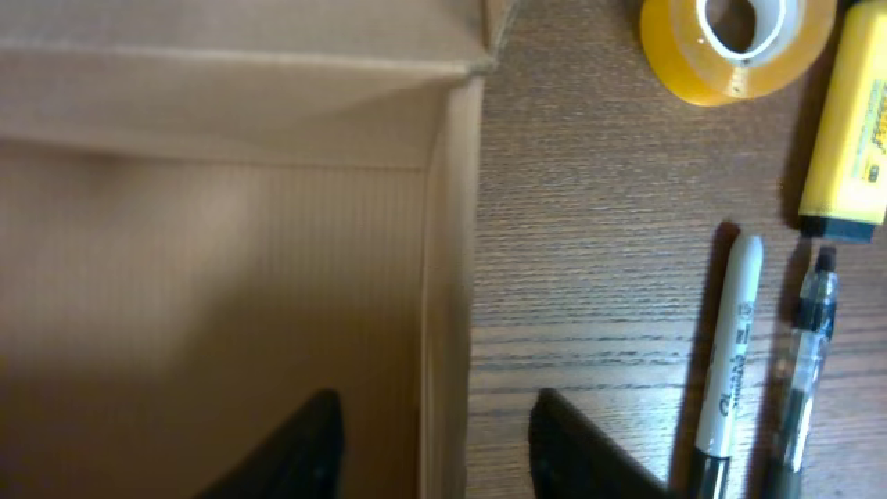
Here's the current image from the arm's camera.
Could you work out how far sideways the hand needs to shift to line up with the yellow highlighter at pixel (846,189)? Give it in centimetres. Something like 14.4cm to the right.
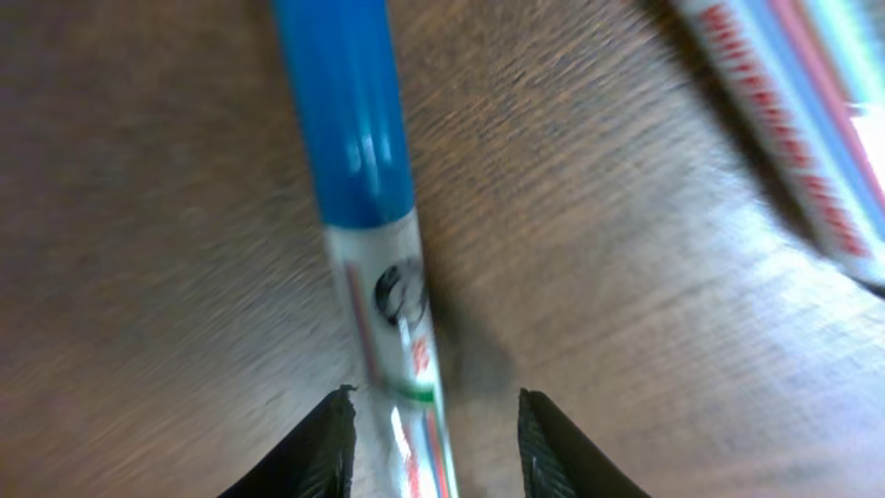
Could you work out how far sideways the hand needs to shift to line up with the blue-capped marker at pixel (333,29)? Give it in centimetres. Something like 1.3cm to the left.
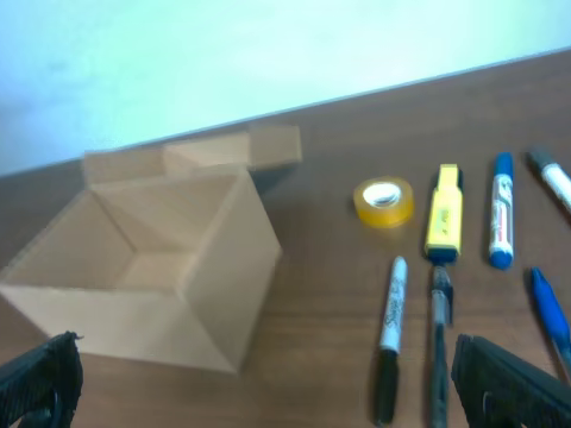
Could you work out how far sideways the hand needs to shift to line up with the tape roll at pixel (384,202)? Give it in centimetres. Something like 11.0cm to the right.
